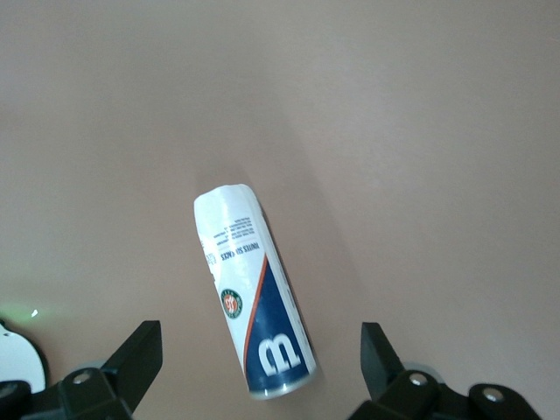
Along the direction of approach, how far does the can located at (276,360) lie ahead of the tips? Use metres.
approximately 0.153 m
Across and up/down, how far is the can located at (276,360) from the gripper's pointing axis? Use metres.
0.004 m right; 0.093 m down
